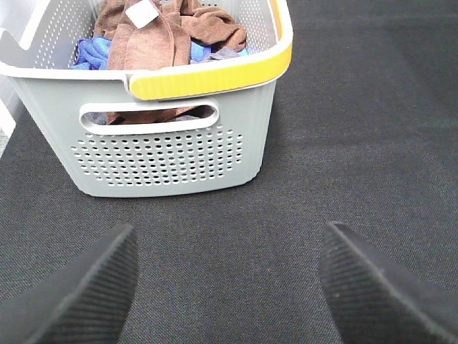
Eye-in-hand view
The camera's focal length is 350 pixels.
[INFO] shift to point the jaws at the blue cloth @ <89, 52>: left 18.0 cm, up 3.2 cm
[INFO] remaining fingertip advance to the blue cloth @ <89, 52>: 39.9 cm
